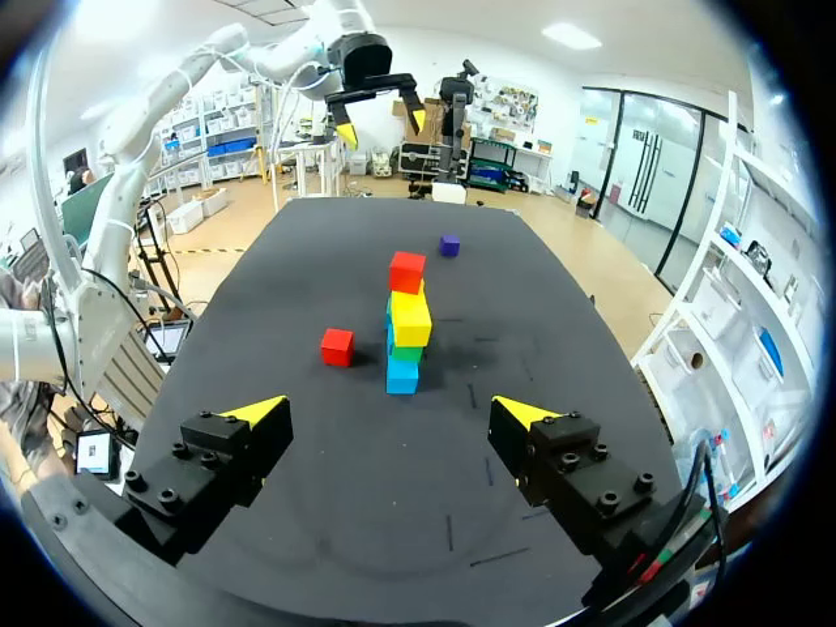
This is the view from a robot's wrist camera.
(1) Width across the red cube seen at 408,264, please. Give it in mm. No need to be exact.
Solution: 32 mm.
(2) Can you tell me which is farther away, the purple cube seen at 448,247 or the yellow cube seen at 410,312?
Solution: The purple cube.
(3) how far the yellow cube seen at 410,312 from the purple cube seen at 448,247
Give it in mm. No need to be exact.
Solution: 292 mm.
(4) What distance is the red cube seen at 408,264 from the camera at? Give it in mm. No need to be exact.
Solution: 262 mm.
